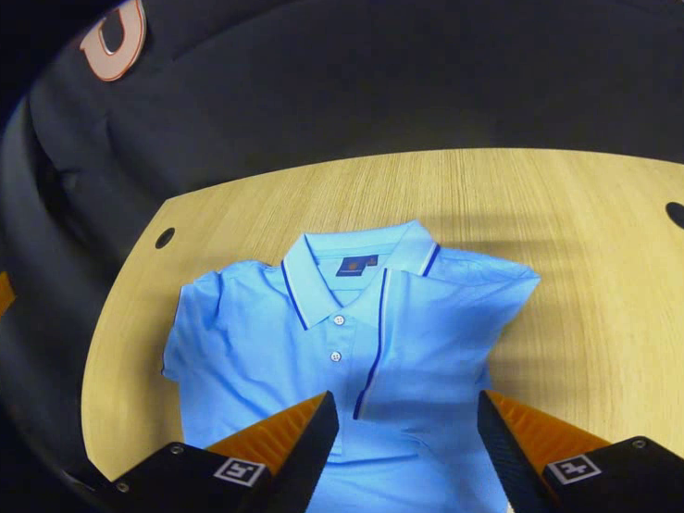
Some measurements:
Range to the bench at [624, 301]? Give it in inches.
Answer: Approx. 6.6 inches.
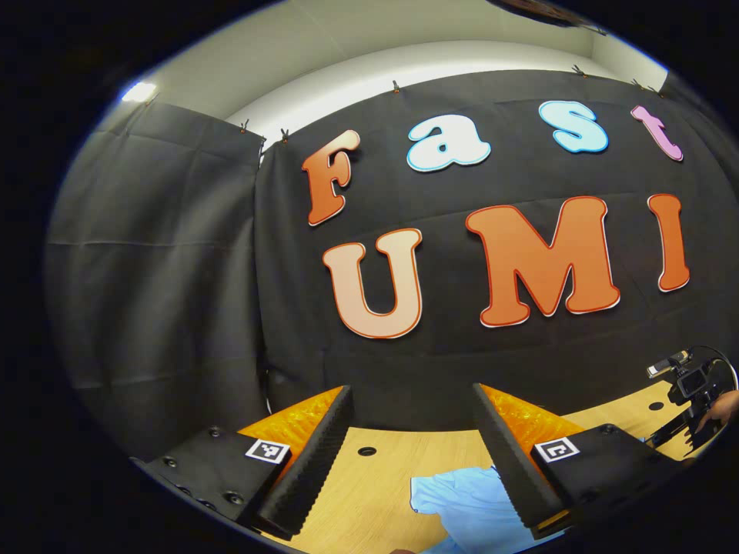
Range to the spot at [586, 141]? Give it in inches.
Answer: Approx. 15.5 inches.
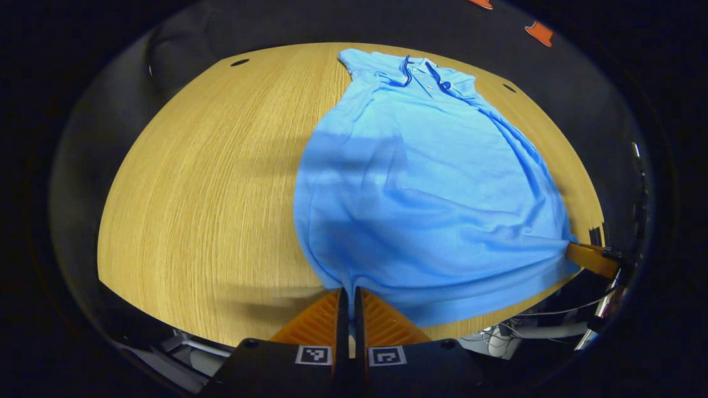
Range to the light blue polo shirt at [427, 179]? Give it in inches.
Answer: Approx. 7.3 inches.
